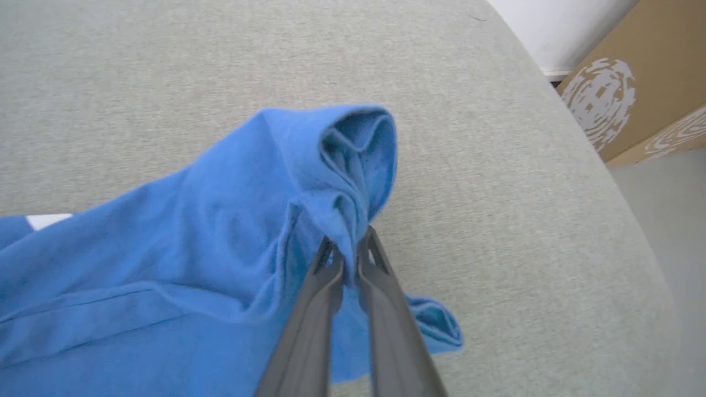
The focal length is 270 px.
Q1. Let me know the depth of the spot at (130, 153). (Unit: centimeters) Leave out the unit.
A1. 17.2

Q2. Let me know the depth of the spot at (145, 285). (Unit: centimeters) Leave out the unit.
A2. 12.9

Q3. Let me know the depth of the garment @ (220, 236). (Unit: centimeters) Leave out the unit.
A3. 13.8

Q4. Let me know the depth of the spot at (96, 358). (Unit: centimeters) Leave out the unit.
A4. 12.1

Q5. Let me know the depth of the spot at (517, 341). (Unit: centimeters) Leave out the unit.
A5. 16.2

